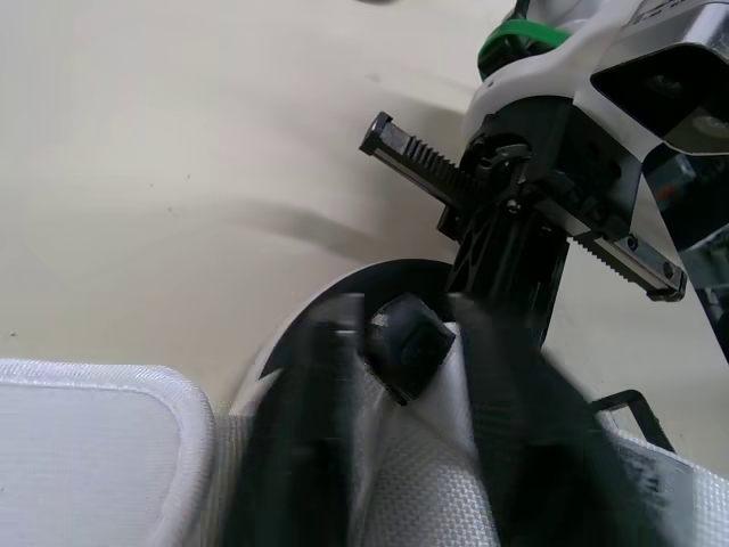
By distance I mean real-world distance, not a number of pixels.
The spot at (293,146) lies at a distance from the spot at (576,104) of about 11 cm.
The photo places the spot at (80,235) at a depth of 14 cm.
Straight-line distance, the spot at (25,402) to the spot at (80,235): 6 cm.
